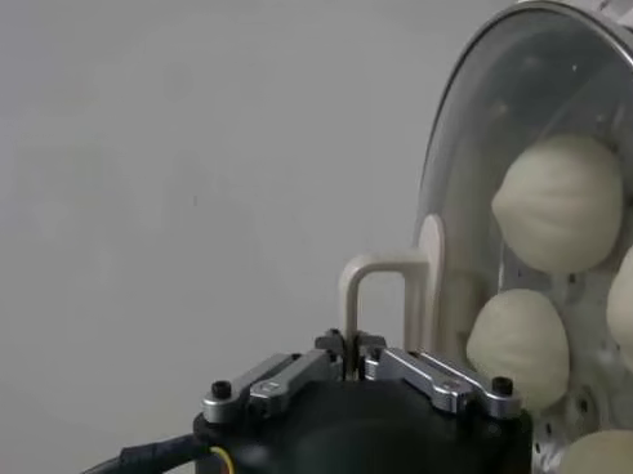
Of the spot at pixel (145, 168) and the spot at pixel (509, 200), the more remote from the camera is the spot at pixel (145, 168).
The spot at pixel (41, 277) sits 0.530 metres from the camera.
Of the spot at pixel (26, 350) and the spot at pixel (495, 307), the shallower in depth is the spot at pixel (495, 307).
